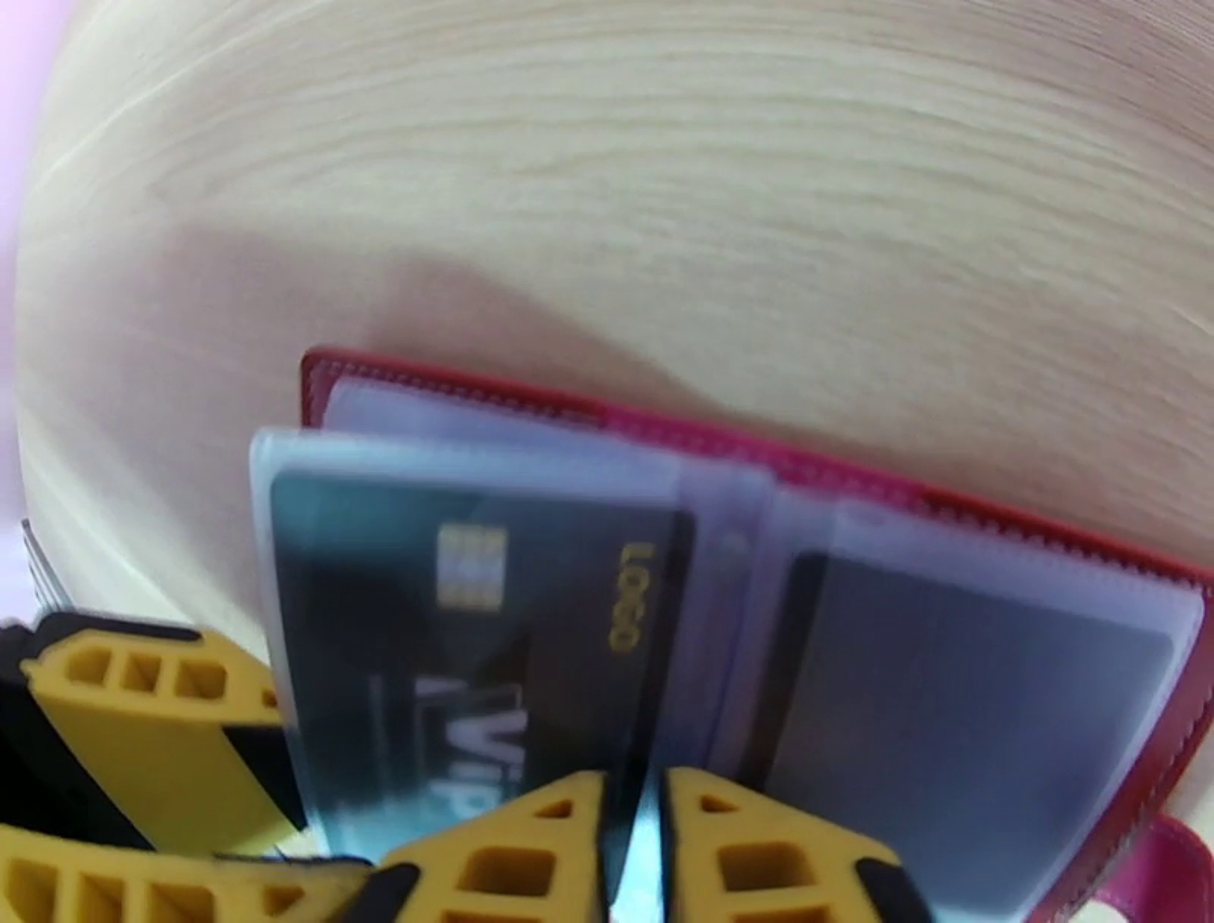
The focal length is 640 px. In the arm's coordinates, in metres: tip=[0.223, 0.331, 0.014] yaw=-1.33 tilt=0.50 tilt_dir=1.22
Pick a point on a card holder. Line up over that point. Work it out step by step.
Card holder: at (912, 620)
Going straight down, the gripper lands at: (644, 795)
Offset right in the image ~ 0.034 m
Offset up in the image ~ 0.035 m
Image right, in the arm's axes = (cos(yaw), sin(yaw)) = (cos(-1.33), sin(-1.33)) = (0.238, -0.971)
Image up, in the arm's axes = (-sin(yaw), cos(yaw)) = (0.971, 0.238)
Move = offset right * image right + offset up * image up = 0.034 * (0.238, -0.971) + 0.035 * (0.971, 0.238) = (0.042, -0.025) m
Target = tip + move = (0.223, 0.331) + (0.042, -0.025) = (0.265, 0.306) m
Length of the move = sqrt(0.042**2 + (-0.025)**2) = 0.049 m
Lined up before moving (within 0.02 m)? 0.049 >= 0.02, so no
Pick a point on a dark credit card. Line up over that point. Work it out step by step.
Dark credit card: at (478, 636)
Going straight down, the gripper lands at: (644, 795)
Offset right in the image ~ -0.017 m
Offset up in the image ~ 0.031 m
Image right, in the arm's axes = (cos(yaw), sin(yaw)) = (cos(-1.33), sin(-1.33)) = (0.238, -0.971)
Image up, in the arm's axes = (-sin(yaw), cos(yaw)) = (0.971, 0.238)
Move = offset right * image right + offset up * image up = -0.017 * (0.238, -0.971) + 0.031 * (0.971, 0.238) = (0.026, 0.024) m
Target = tip + move = (0.223, 0.331) + (0.026, 0.024) = (0.249, 0.355) m
Length of the move = sqrt(0.026**2 + 0.024**2) = 0.035 m
Lined up before moving (within 0.02 m)? 0.035 >= 0.02, so no
